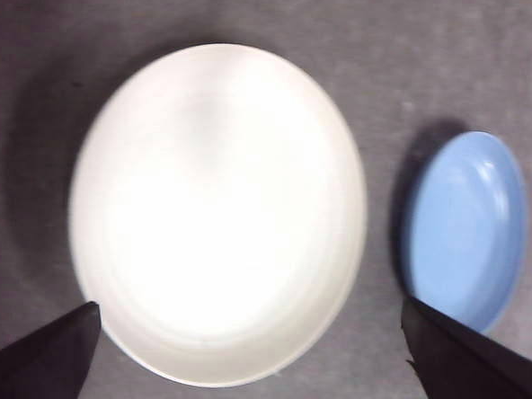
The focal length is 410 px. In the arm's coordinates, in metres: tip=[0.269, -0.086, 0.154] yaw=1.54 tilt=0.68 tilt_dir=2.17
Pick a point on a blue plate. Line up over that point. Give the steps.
Blue plate: pixel (465, 229)
Where the gripper would land: (131, 269)
Gap right in the picture ≈ 0.331 m
Gap up in the picture ≈ 0.017 m
Picture right, in the arm's axes = (cos(yaw), sin(yaw)) = (cos(1.54), sin(1.54)) = (0.031, 1.000)
Picture up, in the arm's axes = (-sin(yaw), cos(yaw)) = (-1.000, 0.031)
Move = gap right × picture right + gap up × picture up = 0.331 × (0.031, 1.000) + 0.017 × (-1.000, 0.031) = (-0.007, 0.332) m
Goal = tip + move = (0.269, -0.086) + (-0.007, 0.332) = (0.262, 0.246) m
Length of the move = √((-0.007)² + 0.332²) = 0.332 m
Lined up before moving (within 0.02 m)? 0.332 ≥ 0.02, so no
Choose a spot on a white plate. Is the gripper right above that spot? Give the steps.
White plate: pixel (219, 198)
Where the gripper would land: (131, 269)
Gap right in the picture ≈ 0.057 m
Gap up in the picture ≈ 0.042 m
Picture right, in the arm's axes = (cos(yaw), sin(yaw)) = (cos(1.54), sin(1.54)) = (0.031, 1.000)
Picture up, in the arm's axes = (-sin(yaw), cos(yaw)) = (-1.000, 0.031)
Move = gap right × picture right + gap up × picture up = 0.057 × (0.031, 1.000) + 0.042 × (-1.000, 0.031) = (-0.040, 0.058) m
Goal = tip + move = (0.269, -0.086) + (-0.040, 0.058) = (0.229, -0.028) m
Length of the move = √((-0.040)² + 0.058²) = 0.070 m
Lined up (within 0.02 m)? 0.070 ≥ 0.02, so no
